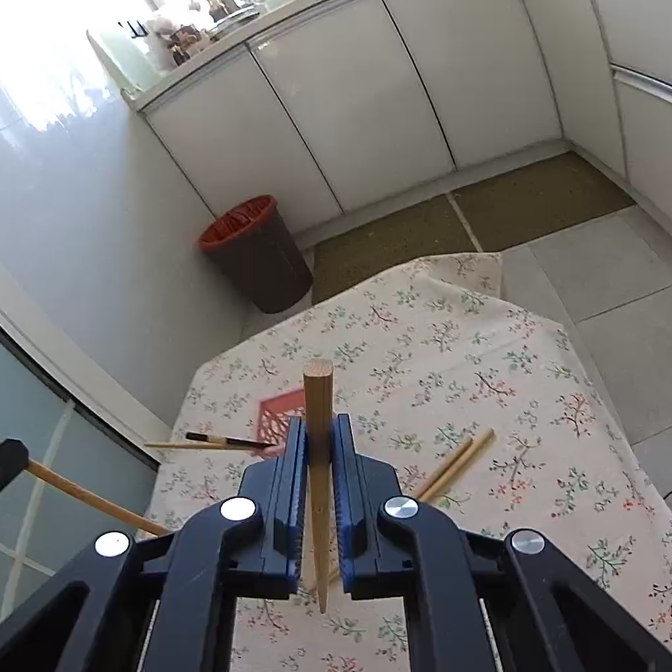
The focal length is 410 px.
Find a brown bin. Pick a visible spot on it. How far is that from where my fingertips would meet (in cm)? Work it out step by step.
Where the fingertips would meet: pixel (323, 443), depth ≈ 12.9 cm
Brown bin: pixel (251, 244), depth ≈ 107.9 cm
Ahead = object depth − fingertip depth = 107.9 − 12.9 = 95.0 cm
Right of the fingertips ≈ -18.7 cm
Down from the fingertips ≈ -27.0 cm
Straight-line distance = √(ahead² + right² + down²) = √(95.0² + (-18.7)² + (-27.0)²) = 100.5 cm
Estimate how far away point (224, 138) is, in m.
1.125
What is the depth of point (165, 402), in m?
0.867
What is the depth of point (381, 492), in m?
0.081
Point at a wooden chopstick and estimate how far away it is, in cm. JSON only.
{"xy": [38, 471], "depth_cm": 17.4}
